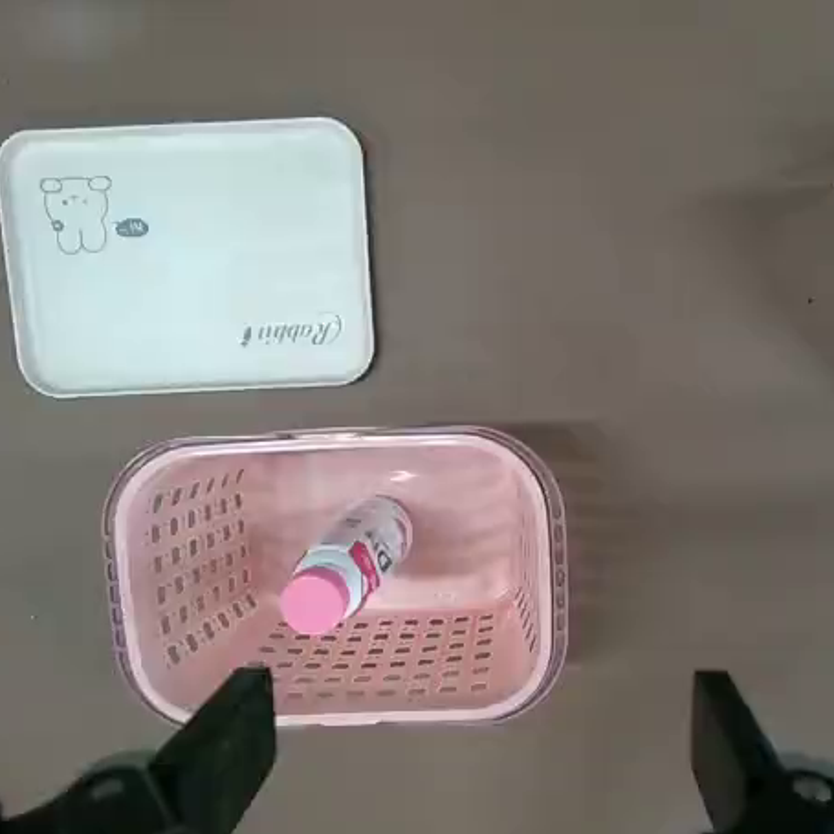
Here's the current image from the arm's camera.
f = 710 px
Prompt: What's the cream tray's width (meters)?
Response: 0.223 meters

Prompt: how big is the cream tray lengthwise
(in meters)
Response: 0.315 meters

